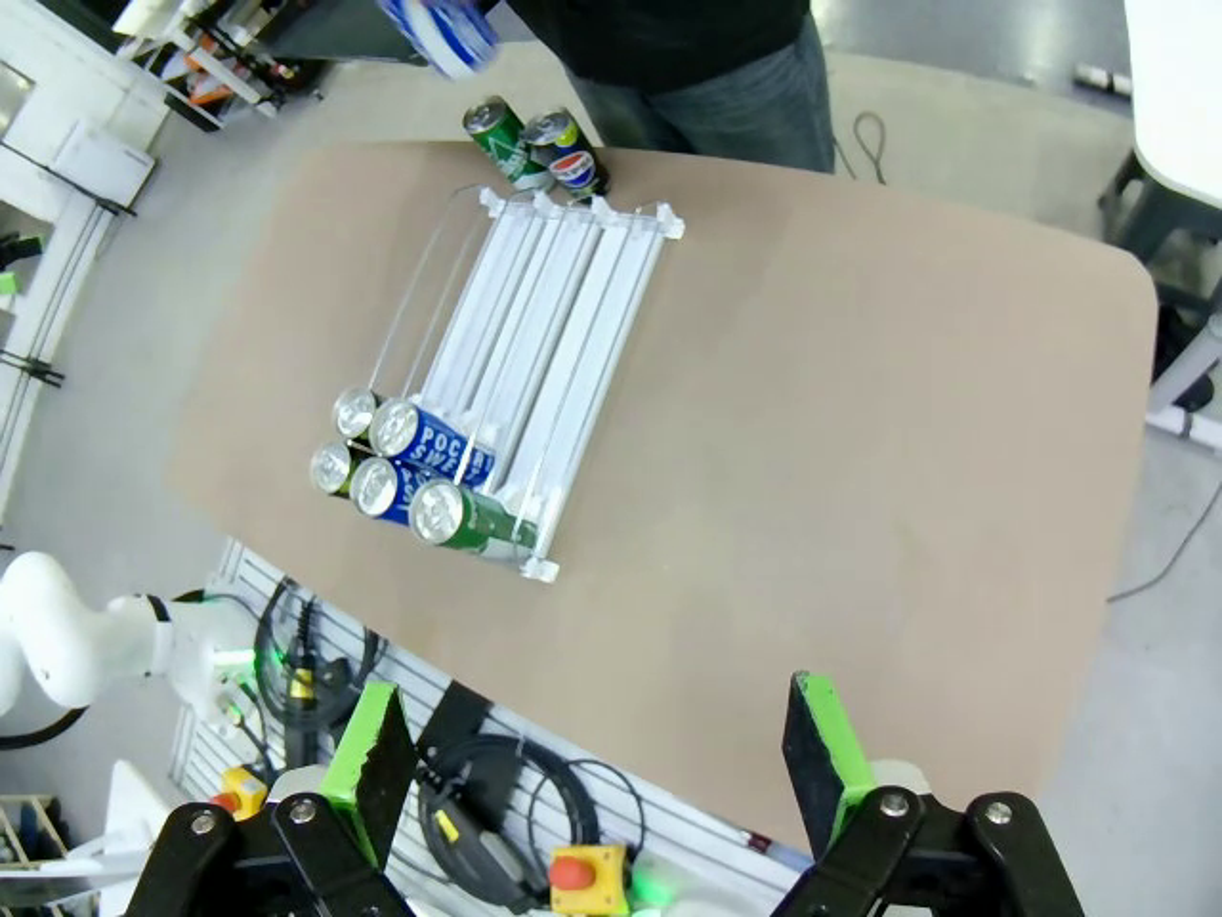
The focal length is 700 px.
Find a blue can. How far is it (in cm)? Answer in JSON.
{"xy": [384, 488], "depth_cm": 56.1}
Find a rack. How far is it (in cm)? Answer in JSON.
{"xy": [516, 377], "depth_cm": 70.0}
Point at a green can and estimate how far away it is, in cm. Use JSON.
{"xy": [489, 123], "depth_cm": 64.0}
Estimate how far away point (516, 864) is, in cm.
70.4
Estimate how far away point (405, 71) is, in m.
2.334
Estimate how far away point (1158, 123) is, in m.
0.510
